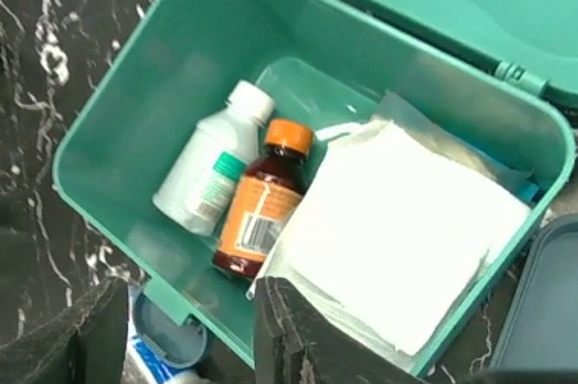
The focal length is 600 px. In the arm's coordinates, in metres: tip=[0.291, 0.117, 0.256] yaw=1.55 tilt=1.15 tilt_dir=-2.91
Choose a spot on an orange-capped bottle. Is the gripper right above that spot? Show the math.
Orange-capped bottle: pixel (270, 191)
Spot straight below the gripper: (352, 315)
Offset right in the picture ~ -0.056 m
Offset up in the picture ~ 0.077 m
Picture right, in the arm's axes = (cos(yaw), sin(yaw)) = (cos(1.55), sin(1.55)) = (0.021, 1.000)
Picture up, in the arm's axes = (-sin(yaw), cos(yaw)) = (-1.000, 0.021)
Move = offset right * picture right + offset up * picture up = -0.056 * (0.021, 1.000) + 0.077 * (-1.000, 0.021) = (-0.078, -0.054) m
Target = tip + move = (0.291, 0.117) + (-0.078, -0.054) = (0.213, 0.063) m
Length of the move = sqrt((-0.078)**2 + (-0.054)**2) = 0.095 m
Lined up (within 0.02 m)? 0.095 >= 0.02, so no
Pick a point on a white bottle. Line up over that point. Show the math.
White bottle: pixel (195, 192)
Spot straight below the gripper: (352, 315)
Offset right in the picture ~ -0.106 m
Offset up in the picture ~ 0.081 m
Picture right, in the arm's axes = (cos(yaw), sin(yaw)) = (cos(1.55), sin(1.55)) = (0.021, 1.000)
Picture up, in the arm's axes = (-sin(yaw), cos(yaw)) = (-1.000, 0.021)
Move = offset right * picture right + offset up * picture up = -0.106 * (0.021, 1.000) + 0.081 * (-1.000, 0.021) = (-0.083, -0.104) m
Target = tip + move = (0.291, 0.117) + (-0.083, -0.104) = (0.208, 0.013) m
Length of the move = sqrt((-0.083)**2 + (-0.104)**2) = 0.133 m
Already lined up (within 0.02 m)? 0.133 >= 0.02, so no
